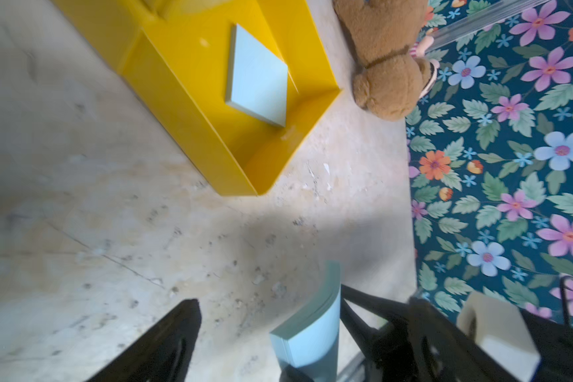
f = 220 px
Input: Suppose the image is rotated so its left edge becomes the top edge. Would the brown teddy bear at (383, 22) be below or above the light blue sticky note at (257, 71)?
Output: below
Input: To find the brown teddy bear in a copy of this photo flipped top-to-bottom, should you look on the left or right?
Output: right
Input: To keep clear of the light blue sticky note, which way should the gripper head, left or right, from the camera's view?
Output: right
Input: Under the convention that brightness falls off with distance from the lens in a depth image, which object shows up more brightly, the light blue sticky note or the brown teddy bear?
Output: the light blue sticky note
